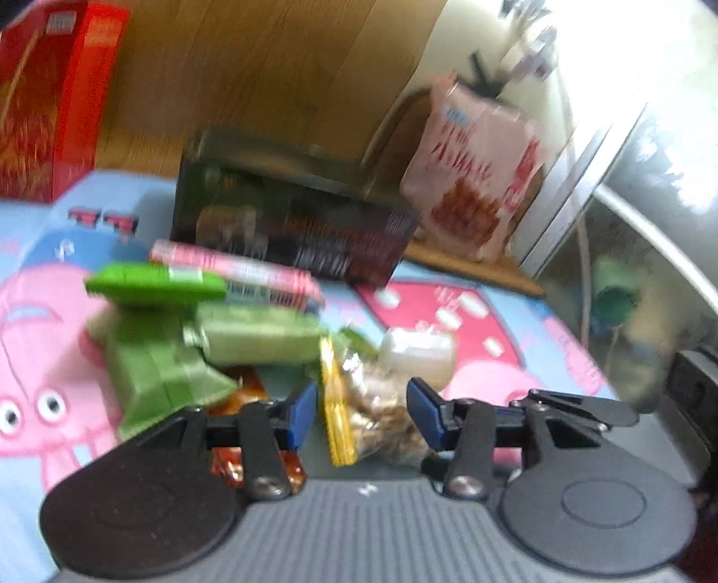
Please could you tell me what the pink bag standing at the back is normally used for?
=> Holding snack food
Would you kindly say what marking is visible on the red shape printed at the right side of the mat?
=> White spots
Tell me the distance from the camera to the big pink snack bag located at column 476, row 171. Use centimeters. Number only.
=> 40.8
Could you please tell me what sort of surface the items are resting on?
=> A colourful cartoon-printed mat
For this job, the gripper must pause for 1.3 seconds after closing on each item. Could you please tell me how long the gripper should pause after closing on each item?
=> The gripper should pause for 1.3 seconds.
